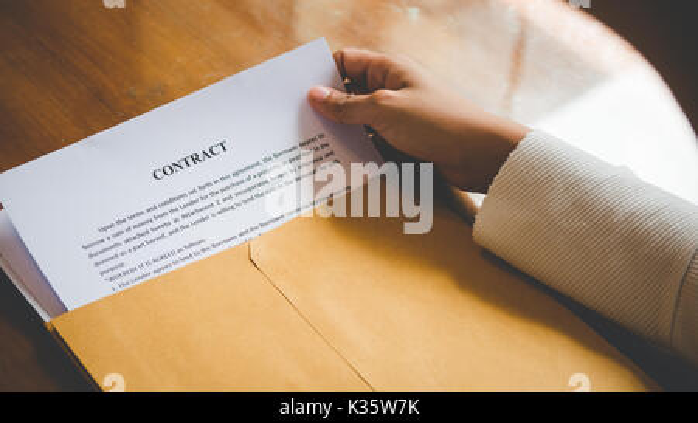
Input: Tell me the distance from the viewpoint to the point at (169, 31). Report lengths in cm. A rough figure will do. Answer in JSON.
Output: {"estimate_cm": 55}
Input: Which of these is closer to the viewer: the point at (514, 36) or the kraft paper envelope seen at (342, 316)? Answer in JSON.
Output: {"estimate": "kraft paper envelope seen at (342, 316)"}
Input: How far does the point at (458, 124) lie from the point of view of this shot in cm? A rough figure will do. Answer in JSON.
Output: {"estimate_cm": 48}
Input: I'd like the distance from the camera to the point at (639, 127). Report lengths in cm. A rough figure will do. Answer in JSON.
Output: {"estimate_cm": 53}
